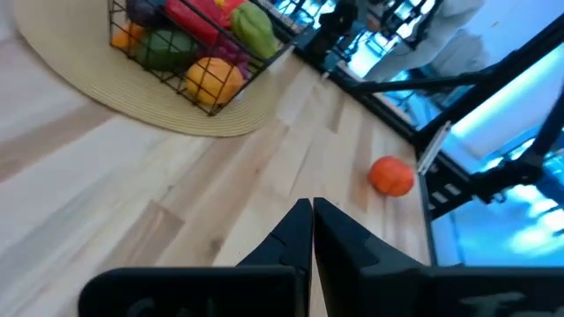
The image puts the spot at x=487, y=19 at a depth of three hundred twenty centimetres.
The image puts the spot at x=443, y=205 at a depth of eighty-two centimetres.
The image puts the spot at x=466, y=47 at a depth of two hundred seventy-six centimetres.
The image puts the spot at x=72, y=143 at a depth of twenty-seven centimetres.
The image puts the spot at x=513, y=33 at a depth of three hundred fifteen centimetres.
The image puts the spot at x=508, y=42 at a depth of three hundred twenty centimetres.
